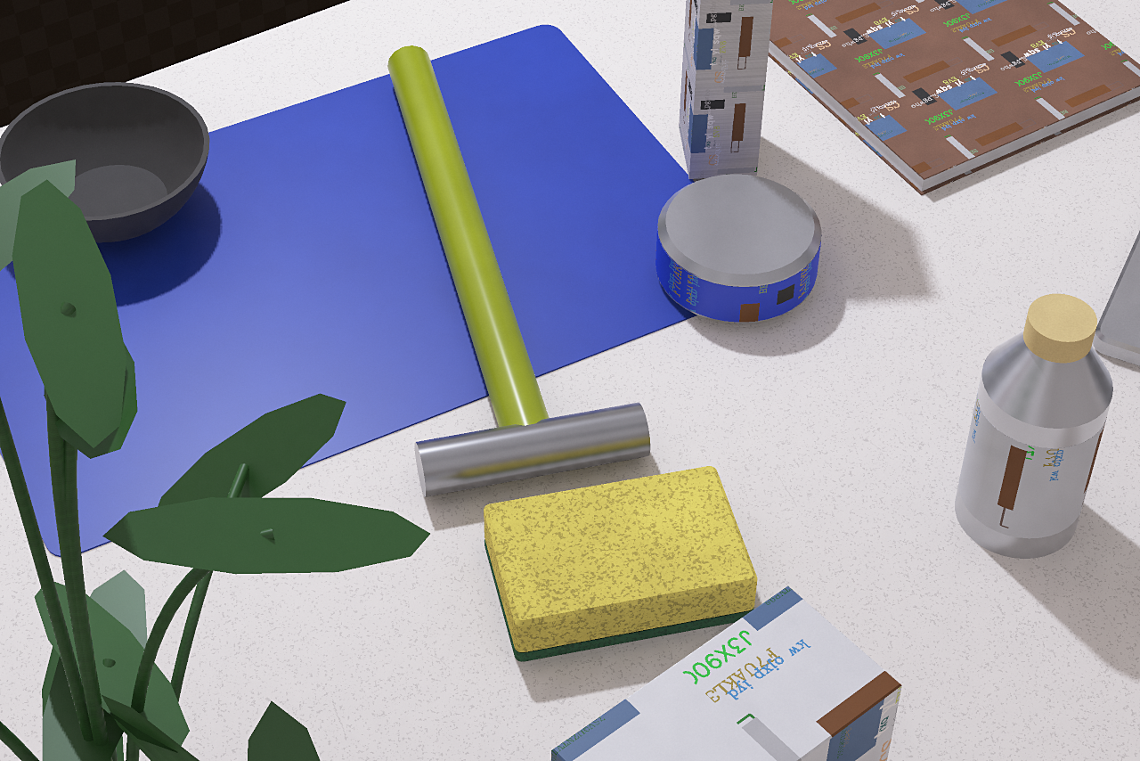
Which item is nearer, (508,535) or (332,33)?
(508,535)

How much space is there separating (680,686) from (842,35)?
0.516 m

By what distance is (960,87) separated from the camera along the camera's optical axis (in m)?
1.251

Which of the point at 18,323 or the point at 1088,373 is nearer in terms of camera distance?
the point at 1088,373

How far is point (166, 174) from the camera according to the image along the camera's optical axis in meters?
1.199

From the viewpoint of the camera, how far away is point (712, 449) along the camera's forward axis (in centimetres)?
107.4

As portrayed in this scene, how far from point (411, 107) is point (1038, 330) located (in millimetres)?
415

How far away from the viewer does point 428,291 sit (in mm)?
1147

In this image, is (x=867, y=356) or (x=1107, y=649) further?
(x=867, y=356)

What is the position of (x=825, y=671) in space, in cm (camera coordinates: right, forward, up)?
(10.5, 90.7, -12.0)

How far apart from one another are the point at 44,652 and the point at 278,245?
0.280m

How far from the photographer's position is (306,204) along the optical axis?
1194 mm

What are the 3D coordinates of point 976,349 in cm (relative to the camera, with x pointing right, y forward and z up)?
(20.8, 112.3, 1.6)

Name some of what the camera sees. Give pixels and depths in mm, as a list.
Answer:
- can (737, 249): 1121 mm
- bowl (114, 152): 1209 mm

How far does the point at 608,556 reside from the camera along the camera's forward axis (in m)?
0.990

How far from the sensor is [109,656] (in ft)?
2.235

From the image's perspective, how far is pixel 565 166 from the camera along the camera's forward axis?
121.8 centimetres

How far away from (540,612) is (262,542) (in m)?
0.367
